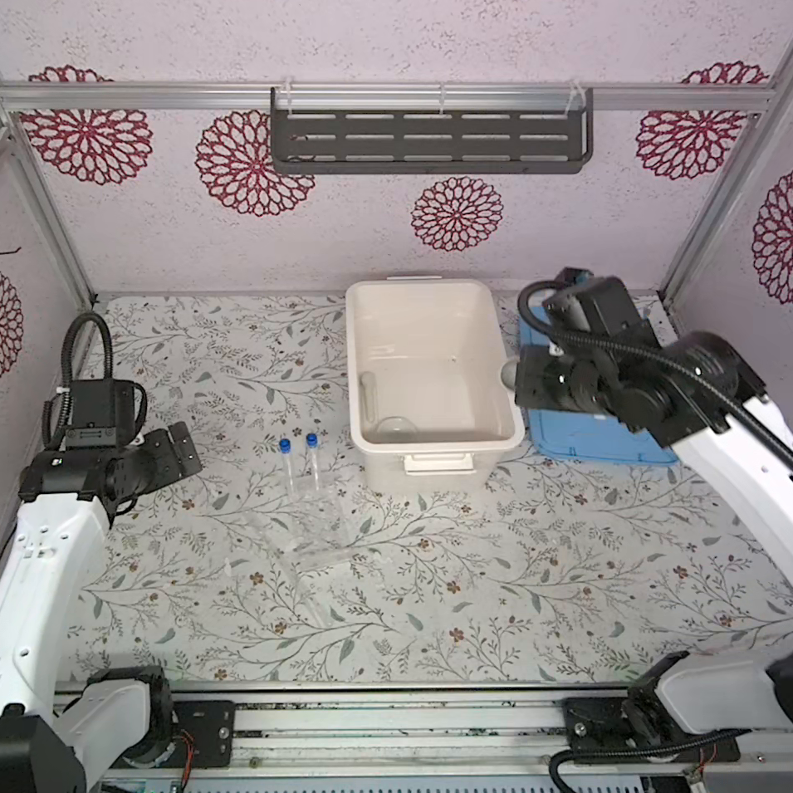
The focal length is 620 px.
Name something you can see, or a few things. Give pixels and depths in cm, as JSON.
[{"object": "large white porcelain bowl", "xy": [395, 428], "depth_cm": 102.1}]
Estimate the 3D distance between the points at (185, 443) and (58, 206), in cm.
60.8
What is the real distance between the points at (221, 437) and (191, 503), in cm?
12.3
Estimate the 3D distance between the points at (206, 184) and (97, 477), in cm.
68.0
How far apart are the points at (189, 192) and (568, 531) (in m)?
0.844
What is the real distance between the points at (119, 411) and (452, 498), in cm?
53.9
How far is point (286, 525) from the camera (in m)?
0.928
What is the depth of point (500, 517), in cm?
94.2
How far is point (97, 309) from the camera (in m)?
1.253
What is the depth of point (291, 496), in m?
0.946
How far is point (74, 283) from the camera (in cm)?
122.6
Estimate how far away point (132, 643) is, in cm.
82.8
